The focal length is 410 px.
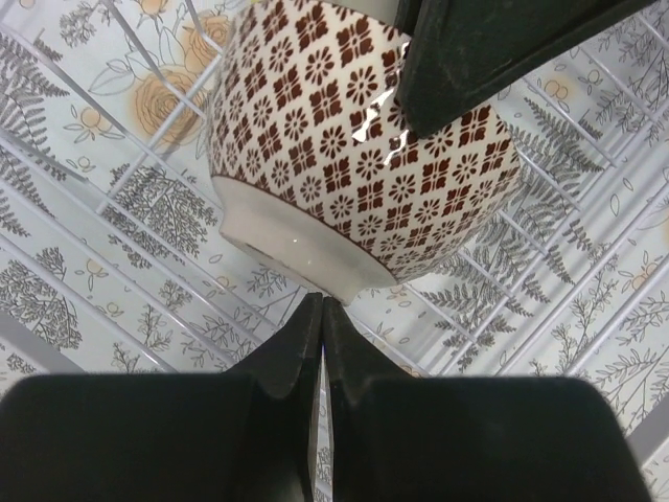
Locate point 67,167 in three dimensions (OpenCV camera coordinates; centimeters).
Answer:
(-14.3, -4.8, 22.4)

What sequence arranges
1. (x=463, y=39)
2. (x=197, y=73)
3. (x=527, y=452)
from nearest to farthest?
(x=527, y=452) < (x=463, y=39) < (x=197, y=73)

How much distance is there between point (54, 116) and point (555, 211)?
28.4 cm

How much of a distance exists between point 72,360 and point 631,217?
33.5 centimetres

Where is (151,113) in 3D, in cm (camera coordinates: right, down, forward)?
(-9.5, -7.7, 22.2)

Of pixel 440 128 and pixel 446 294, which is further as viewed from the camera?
pixel 446 294

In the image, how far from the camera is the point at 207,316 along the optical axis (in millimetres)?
235

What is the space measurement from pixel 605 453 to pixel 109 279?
24.7cm

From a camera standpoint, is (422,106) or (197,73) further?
(197,73)

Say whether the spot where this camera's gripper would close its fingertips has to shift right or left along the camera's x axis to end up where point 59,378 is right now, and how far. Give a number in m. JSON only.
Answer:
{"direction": "left", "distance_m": 0.021}

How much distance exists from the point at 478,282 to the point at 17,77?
0.912 feet

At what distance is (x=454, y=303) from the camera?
23.8 centimetres

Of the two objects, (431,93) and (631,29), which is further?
(631,29)

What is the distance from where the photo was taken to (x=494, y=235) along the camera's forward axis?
0.234 m

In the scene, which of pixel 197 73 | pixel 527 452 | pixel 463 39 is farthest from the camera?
pixel 197 73

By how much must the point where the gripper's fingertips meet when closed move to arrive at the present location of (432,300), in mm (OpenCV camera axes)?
(63, 9, 88)

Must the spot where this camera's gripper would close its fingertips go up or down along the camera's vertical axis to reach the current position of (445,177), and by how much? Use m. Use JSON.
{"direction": "up", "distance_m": 0.039}

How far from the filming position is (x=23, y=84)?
0.218m

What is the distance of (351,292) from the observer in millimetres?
137

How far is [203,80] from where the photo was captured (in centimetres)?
22.0

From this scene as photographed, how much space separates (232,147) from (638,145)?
0.236 meters

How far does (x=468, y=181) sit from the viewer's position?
0.113m

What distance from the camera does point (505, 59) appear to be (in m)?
0.091

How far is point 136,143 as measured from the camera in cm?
22.3

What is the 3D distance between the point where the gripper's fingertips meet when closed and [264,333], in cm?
9.7

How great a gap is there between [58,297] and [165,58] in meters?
0.147

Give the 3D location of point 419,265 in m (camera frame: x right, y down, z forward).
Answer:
(0.030, 0.003, 0.134)
